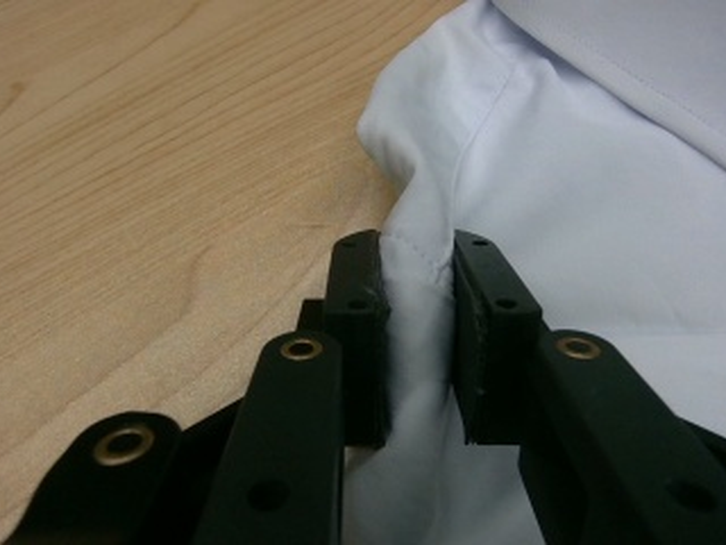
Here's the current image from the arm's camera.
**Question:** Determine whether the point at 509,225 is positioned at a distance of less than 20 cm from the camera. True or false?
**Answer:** true

